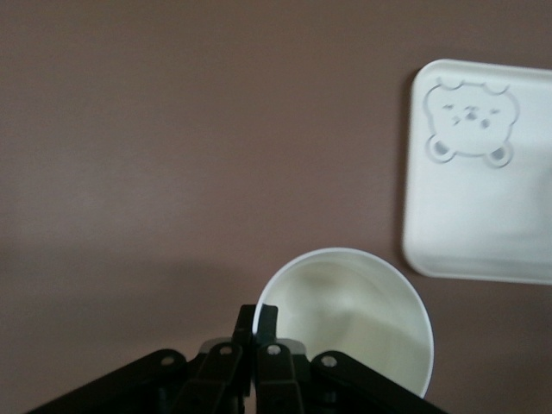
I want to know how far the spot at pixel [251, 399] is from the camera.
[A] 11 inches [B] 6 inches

A

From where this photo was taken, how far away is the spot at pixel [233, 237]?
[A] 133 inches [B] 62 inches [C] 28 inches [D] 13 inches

D

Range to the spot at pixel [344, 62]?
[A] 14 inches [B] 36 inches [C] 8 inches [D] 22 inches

A

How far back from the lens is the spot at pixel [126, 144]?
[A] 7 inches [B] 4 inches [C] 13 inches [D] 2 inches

C

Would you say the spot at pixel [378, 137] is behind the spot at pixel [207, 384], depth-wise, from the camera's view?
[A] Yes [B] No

A

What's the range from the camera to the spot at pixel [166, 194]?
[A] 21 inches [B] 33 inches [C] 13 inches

C

